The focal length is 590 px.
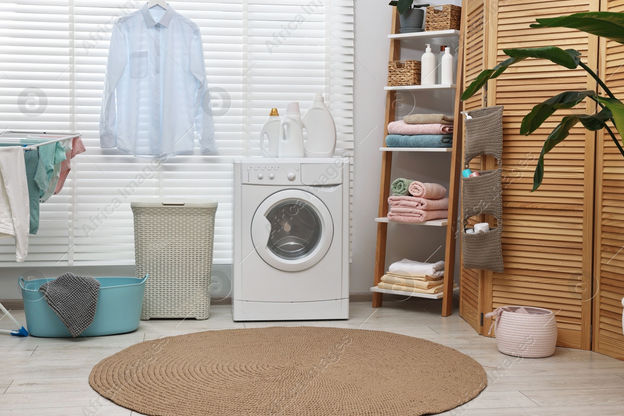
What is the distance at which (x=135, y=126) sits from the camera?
3.14m

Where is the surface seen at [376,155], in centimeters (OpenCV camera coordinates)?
(39, -32, 355)

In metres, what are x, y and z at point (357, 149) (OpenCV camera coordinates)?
(0.27, -0.35, 3.53)

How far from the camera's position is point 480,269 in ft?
9.07

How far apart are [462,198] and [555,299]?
615 millimetres

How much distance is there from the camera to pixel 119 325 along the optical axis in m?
2.74

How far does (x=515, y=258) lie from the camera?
2661 millimetres

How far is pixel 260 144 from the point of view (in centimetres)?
332

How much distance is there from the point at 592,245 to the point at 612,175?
1.00ft

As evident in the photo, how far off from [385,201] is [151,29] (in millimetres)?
1623

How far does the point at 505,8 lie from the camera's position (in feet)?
8.64

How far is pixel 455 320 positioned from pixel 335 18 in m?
1.83

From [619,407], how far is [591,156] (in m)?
1.03

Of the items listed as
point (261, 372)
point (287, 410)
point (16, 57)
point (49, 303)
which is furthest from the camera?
point (16, 57)

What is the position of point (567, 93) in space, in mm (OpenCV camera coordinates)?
(873, -391, 2015)

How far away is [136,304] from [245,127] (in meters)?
1.18

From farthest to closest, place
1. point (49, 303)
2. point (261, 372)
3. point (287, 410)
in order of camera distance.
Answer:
point (49, 303) → point (261, 372) → point (287, 410)

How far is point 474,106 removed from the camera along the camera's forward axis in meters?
2.91

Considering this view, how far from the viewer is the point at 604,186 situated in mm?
2429

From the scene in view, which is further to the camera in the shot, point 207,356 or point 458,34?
point 458,34

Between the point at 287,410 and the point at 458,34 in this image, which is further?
the point at 458,34

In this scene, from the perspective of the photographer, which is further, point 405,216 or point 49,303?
point 405,216

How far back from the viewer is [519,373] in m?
2.25
